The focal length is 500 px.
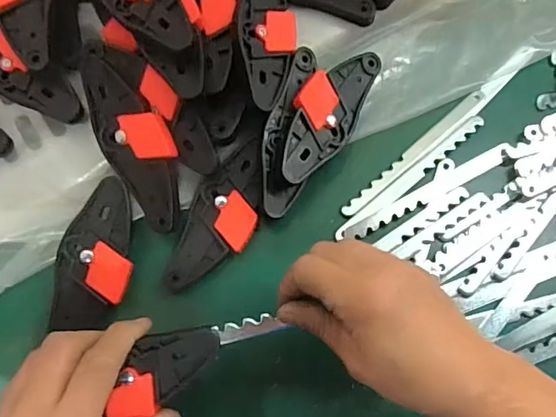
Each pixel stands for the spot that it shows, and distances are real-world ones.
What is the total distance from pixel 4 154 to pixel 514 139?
14.95 inches

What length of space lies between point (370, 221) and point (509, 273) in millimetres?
111

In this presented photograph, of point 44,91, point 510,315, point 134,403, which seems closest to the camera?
point 134,403

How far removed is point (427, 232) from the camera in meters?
0.370

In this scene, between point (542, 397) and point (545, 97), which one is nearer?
point (542, 397)

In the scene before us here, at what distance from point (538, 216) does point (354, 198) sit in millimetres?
141

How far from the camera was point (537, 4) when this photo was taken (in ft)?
1.370

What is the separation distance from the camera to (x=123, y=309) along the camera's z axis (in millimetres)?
371

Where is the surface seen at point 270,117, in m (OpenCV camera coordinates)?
(-0.004, -0.063, 0.378)

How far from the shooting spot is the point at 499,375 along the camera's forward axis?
0.239 meters

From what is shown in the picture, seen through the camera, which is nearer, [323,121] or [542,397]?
[542,397]

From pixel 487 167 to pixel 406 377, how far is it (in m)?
0.213

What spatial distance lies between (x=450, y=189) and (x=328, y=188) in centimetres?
9.4

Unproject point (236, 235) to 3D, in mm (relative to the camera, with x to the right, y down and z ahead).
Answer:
(-29, 22, 371)

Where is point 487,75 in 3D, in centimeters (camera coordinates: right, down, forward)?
(16.8, -10.4, 40.4)

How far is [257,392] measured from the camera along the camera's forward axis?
13.45 inches

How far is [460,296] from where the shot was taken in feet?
1.167

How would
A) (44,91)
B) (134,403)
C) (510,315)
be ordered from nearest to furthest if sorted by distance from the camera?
(134,403) < (510,315) < (44,91)

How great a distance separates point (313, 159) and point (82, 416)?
0.732ft

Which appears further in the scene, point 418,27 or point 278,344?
point 418,27

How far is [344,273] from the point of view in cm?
25.9

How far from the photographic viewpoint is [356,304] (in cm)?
25.0

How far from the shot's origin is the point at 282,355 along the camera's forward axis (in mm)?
349
